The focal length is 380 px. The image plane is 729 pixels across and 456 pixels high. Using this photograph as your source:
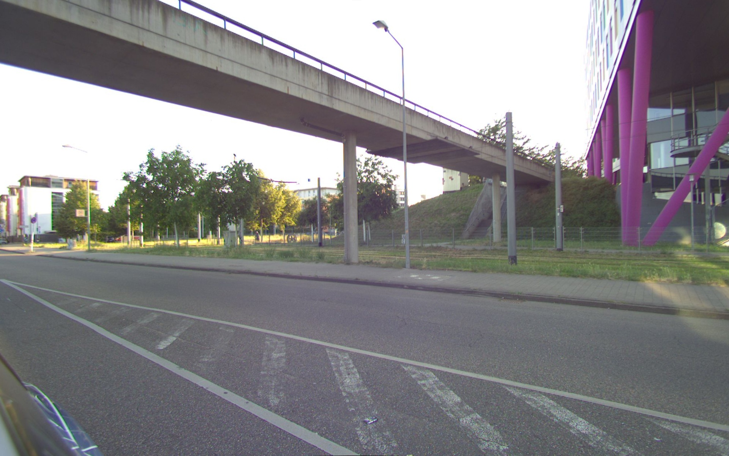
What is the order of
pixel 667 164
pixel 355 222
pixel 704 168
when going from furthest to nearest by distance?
1. pixel 667 164
2. pixel 704 168
3. pixel 355 222

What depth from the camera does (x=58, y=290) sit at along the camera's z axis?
10.3 meters

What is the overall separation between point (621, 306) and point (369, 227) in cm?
3358

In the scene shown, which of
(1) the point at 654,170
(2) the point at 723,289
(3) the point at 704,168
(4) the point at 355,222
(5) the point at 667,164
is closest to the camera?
(2) the point at 723,289

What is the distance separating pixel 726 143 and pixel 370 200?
79.3 feet

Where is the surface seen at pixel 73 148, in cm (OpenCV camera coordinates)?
(-2368, -627, 3145)

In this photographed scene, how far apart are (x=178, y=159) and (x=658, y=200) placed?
3743cm

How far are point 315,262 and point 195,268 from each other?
5.19 metres

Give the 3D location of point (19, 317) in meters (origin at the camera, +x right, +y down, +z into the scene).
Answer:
(-6.17, 1.59, 6.88)

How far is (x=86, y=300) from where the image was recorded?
857 centimetres

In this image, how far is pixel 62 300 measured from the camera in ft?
28.2

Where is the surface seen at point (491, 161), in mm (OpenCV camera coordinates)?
(9144, -4376, 26170)

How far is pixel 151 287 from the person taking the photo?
10.8 m

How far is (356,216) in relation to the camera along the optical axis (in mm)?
17287

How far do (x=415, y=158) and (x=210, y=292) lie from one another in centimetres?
1700

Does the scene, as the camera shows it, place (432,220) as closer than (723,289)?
No

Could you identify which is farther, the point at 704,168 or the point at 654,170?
the point at 654,170

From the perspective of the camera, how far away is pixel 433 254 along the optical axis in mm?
25124

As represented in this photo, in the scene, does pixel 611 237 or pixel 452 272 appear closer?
pixel 452 272

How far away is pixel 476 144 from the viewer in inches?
959

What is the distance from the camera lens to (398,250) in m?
28.2

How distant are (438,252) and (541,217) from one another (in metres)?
14.1

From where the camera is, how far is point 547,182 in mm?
38416
